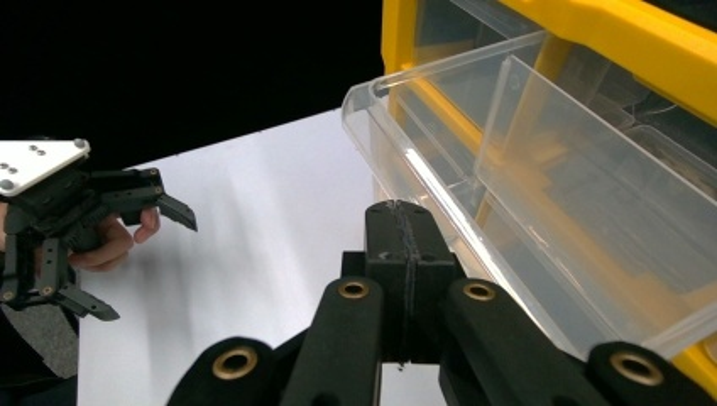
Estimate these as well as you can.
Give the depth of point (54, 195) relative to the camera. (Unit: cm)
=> From the lens, point (54, 195) is about 28.3 cm away.
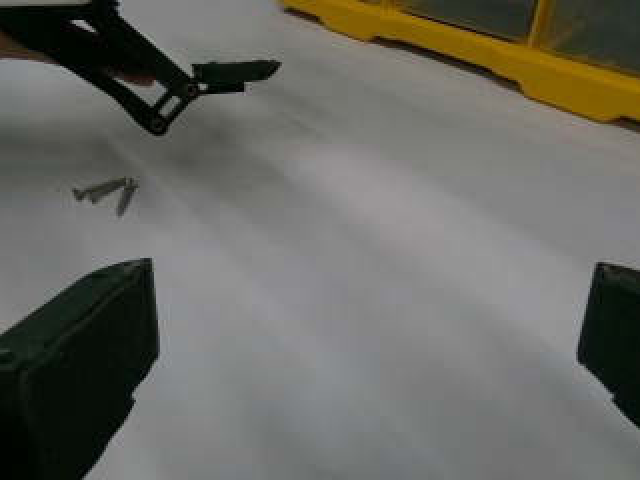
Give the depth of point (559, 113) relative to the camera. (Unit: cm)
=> From the lens, point (559, 113) is about 26.3 cm away.
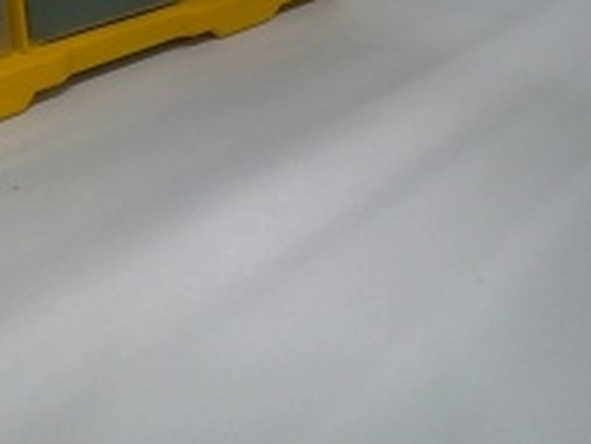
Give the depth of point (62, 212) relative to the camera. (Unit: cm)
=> From the lens, point (62, 212) is about 26.2 cm away.
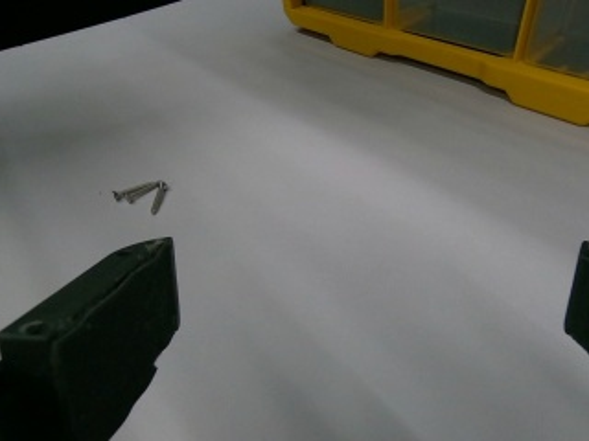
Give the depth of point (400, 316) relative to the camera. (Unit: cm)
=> From the lens, point (400, 316) is about 16.9 cm away.
